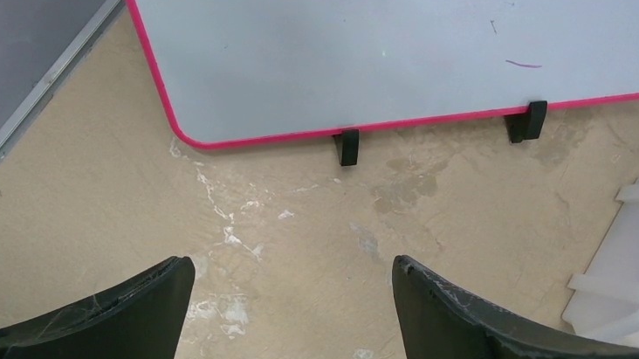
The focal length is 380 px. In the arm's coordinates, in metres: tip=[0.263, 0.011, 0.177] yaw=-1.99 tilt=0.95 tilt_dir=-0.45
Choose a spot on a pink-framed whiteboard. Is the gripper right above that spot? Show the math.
Pink-framed whiteboard: pixel (303, 62)
Spot straight below the gripper: (290, 254)
Offset right in the picture ≈ 0.007 m
Offset up in the picture ≈ 0.132 m
Picture right, in the arm's axes = (cos(yaw), sin(yaw)) = (cos(-1.99), sin(-1.99)) = (-0.407, -0.913)
Picture up, in the arm's axes = (-sin(yaw), cos(yaw)) = (0.913, -0.407)
Move = offset right × picture right + offset up × picture up = 0.007 × (-0.407, -0.913) + 0.132 × (0.913, -0.407) = (0.118, -0.060) m
Target = tip + move = (0.263, 0.011) + (0.118, -0.060) = (0.381, -0.049) m
Distance to move = √(0.118² + (-0.060)²) = 0.132 m
Lined up (within 0.02 m)? 0.132 ≥ 0.02, so no
